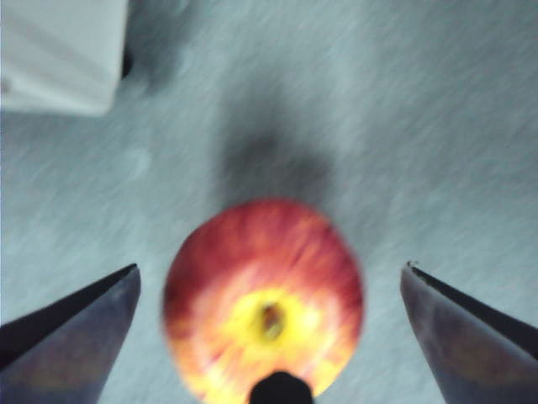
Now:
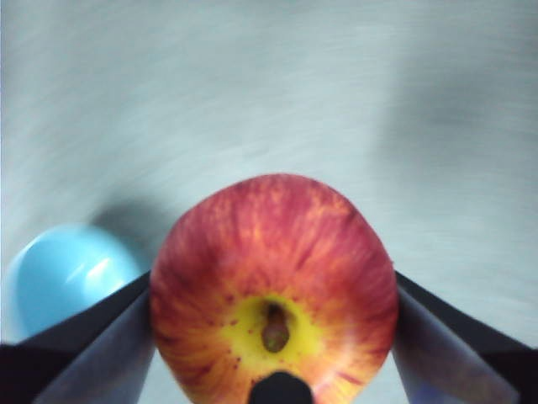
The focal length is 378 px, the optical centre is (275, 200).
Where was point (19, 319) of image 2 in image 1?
out of view
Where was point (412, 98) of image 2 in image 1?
hidden
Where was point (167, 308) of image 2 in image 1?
on the gripper
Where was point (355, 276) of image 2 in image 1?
moved
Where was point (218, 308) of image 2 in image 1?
moved
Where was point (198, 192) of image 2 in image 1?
out of view
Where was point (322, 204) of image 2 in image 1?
moved
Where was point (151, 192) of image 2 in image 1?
out of view
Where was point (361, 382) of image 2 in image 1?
moved
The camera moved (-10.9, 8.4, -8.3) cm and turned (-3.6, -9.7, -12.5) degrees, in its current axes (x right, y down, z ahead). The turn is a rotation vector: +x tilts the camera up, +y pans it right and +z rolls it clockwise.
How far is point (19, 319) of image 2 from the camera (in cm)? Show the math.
Match in image 1: out of view, so can't triangulate
Depth: about 31.2 cm
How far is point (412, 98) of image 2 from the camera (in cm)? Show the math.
Match in image 1: hidden, so can't triangulate
Depth: about 28.1 cm
